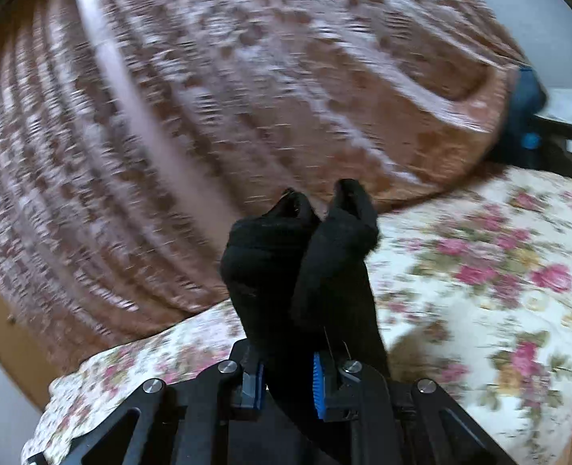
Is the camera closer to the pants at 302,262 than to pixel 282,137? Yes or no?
Yes
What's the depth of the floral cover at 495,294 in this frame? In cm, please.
23.2 cm
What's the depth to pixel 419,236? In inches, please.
17.5 in
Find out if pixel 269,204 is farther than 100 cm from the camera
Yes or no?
No
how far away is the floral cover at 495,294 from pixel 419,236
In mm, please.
223 mm
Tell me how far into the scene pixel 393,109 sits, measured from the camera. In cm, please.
40.4 cm
